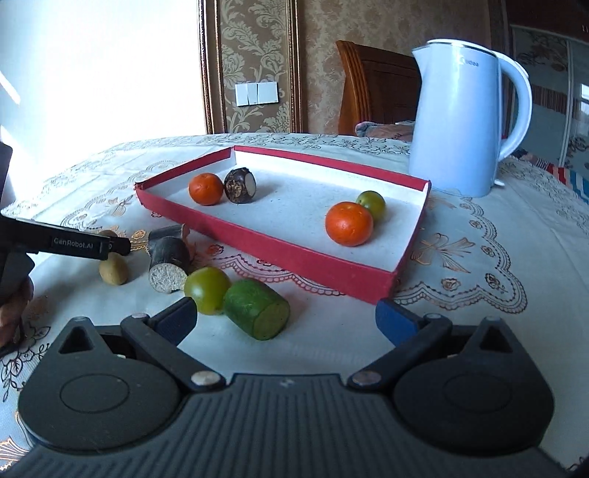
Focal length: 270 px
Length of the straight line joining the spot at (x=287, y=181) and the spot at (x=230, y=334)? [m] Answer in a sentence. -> In the real scene, the spot at (x=287, y=181) and the spot at (x=230, y=334) are separated by 0.257 metres, point to point.
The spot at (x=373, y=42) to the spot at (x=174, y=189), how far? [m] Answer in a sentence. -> The estimated distance from the spot at (x=174, y=189) to the spot at (x=373, y=42) is 1.375 metres.
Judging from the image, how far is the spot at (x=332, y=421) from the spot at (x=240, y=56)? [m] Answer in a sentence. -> Measured point to point, the spot at (x=332, y=421) and the spot at (x=240, y=56) are 1.118 metres apart.
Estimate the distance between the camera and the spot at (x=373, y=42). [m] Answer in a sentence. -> Along the camera's viewing axis, the spot at (x=373, y=42) is 1.146 metres out.
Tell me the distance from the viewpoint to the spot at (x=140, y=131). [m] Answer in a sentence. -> The spot at (x=140, y=131) appears at a camera distance of 0.914 metres.
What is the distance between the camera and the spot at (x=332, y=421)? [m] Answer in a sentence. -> In camera coordinates, the spot at (x=332, y=421) has a depth of 0.043 metres.
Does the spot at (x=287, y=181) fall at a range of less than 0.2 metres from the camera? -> no
